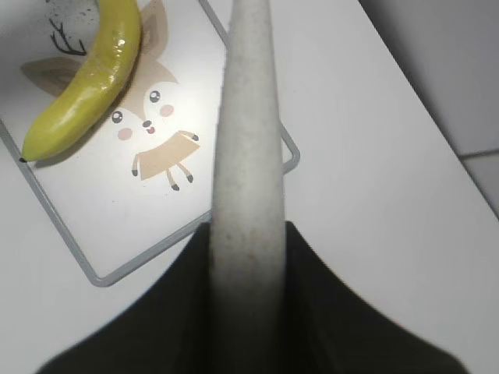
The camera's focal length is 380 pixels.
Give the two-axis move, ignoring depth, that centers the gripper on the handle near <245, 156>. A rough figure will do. 0.00 m to the left / 0.04 m up
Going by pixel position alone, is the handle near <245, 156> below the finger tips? no
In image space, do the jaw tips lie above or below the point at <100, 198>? below
